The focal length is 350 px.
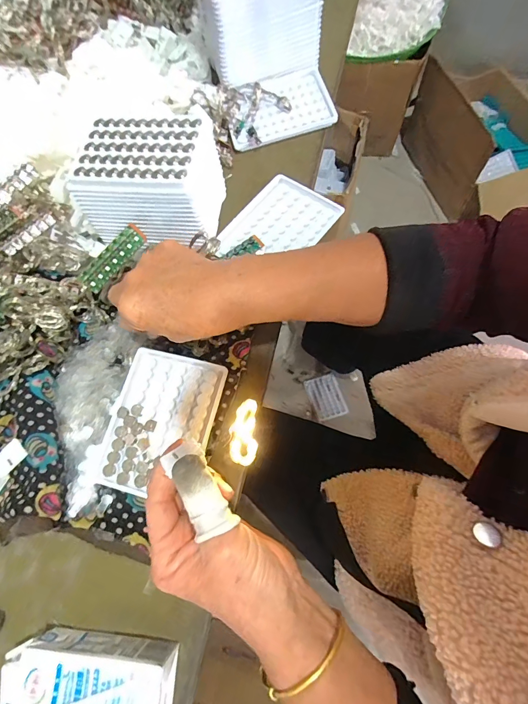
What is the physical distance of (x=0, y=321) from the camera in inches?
13.50

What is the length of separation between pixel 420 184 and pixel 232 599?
141.3cm

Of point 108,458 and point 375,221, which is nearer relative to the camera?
point 108,458

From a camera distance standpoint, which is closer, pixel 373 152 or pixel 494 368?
pixel 494 368

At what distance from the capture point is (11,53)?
1.333 feet

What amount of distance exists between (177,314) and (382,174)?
1.31m

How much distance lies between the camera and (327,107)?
1.455 ft

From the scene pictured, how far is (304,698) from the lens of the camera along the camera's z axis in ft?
0.67

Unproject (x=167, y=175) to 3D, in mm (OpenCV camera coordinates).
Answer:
(-90, -163, 323)

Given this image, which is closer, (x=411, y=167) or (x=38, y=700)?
(x=38, y=700)

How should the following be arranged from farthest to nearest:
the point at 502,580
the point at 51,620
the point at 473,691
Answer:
1. the point at 51,620
2. the point at 502,580
3. the point at 473,691

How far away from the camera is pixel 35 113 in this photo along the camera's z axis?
398 mm

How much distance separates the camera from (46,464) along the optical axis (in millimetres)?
296

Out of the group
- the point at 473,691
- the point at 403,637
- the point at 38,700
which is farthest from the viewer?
the point at 403,637

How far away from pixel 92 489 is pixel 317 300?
261mm

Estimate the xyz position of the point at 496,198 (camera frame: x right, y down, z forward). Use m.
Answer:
(0.704, -0.464, 1.102)

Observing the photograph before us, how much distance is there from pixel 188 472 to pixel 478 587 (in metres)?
0.18

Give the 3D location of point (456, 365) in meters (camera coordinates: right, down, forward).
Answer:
(0.242, 0.017, 0.455)

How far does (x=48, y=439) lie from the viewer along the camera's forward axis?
307 mm

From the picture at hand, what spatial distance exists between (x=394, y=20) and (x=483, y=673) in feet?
4.70

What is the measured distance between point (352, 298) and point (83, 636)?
0.34m

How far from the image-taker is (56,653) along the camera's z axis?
0.25 meters

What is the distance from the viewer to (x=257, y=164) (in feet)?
1.46
